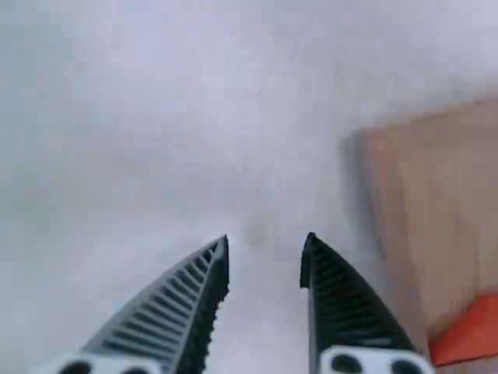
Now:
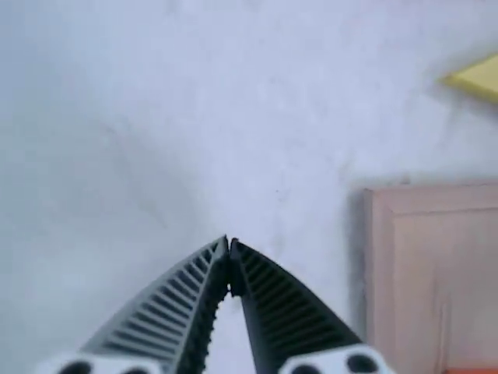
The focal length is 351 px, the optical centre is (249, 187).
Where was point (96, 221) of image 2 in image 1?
[42, 150]
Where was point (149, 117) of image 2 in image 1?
[74, 15]
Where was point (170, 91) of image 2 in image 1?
out of view
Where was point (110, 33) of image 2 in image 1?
out of view
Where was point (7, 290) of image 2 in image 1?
out of view
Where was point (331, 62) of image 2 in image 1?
out of view
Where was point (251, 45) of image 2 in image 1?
out of view
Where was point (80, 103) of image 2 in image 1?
out of view
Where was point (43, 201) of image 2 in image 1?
out of view
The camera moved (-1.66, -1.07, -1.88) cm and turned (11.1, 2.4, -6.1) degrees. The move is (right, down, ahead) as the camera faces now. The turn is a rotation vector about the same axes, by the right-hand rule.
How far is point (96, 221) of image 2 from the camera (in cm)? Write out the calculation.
Match in image 1: (42, 150)
Lens distortion: small
With the camera's turn undone = (42, 150) rotated by (-11.1, -2.4, 6.1) degrees = (25, 195)
Parallax in x = 25 - 96 = -71 px
Pixels from centre = 25 - 249 = -224 px
Depth = (focal length * move right - pixels from centre * move ahead) / parallax = (351 * (-1.66) - (-224) * (-1.88)) / (-71) = (-582.66 - 421.12) / (-71) = -1003.78 / (-71) = 14.1 cm
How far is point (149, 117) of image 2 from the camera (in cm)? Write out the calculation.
Match in image 1: (74, 15)
Lens distortion: small
With the camera's turn undone = (74, 15) rotated by (-11.1, -2.4, 6.1) degrees = (84, 73)
Parallax in x = 84 - 149 = -65 px
Pixels from centre = 84 - 249 = -165 px
Depth = (focal length * move right - pixels from centre * move ahead) / parallax = (351 * (-1.66) - (-165) * (-1.88)) / (-65) = (-582.66 - 310.2) / (-65) = -892.86 / (-65) = 13.7 cm
